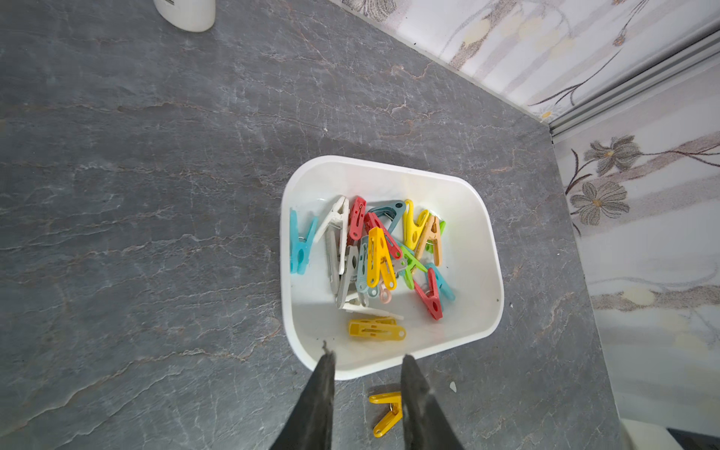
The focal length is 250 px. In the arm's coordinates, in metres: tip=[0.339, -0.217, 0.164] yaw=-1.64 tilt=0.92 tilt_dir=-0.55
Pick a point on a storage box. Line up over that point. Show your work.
Storage box: pixel (374, 167)
Going straight down, the gripper lands at: (297, 341)
Offset right in the picture ≈ 0.061 m
Offset up in the picture ≈ 0.138 m
Picture right, in the arm's axes = (cos(yaw), sin(yaw)) = (cos(-1.64), sin(-1.64)) = (-0.069, -0.998)
Picture up, in the arm's axes = (-sin(yaw), cos(yaw)) = (0.998, -0.069)
Move = offset right × picture right + offset up × picture up = 0.061 × (-0.069, -0.998) + 0.138 × (0.998, -0.069) = (0.134, -0.070) m
Goal = tip + move = (0.339, -0.217) + (0.134, -0.070) = (0.473, -0.287) m
Length of the move = √(0.134² + (-0.070)²) = 0.151 m
Already lined up (within 0.02 m)? 0.151 ≥ 0.02, so no
